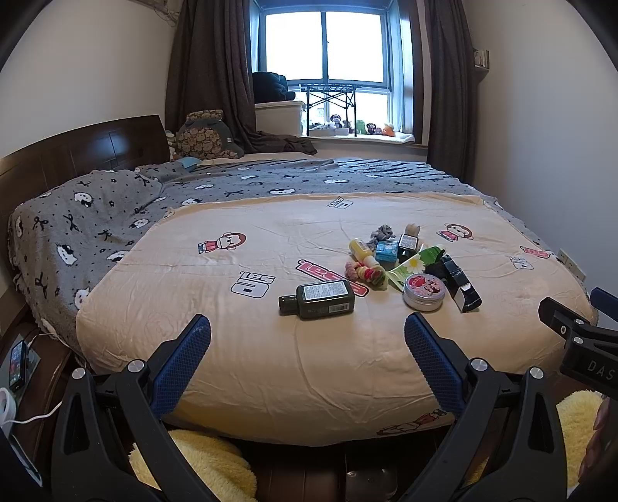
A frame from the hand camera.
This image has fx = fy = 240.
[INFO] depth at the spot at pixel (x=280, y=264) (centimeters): 45.0
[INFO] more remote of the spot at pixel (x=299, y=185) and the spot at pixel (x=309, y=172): spot at pixel (x=309, y=172)
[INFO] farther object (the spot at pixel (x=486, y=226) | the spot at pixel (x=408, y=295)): spot at pixel (x=486, y=226)
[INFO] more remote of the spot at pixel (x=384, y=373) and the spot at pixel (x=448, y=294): spot at pixel (x=448, y=294)
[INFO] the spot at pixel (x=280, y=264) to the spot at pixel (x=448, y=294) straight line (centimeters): 31.1
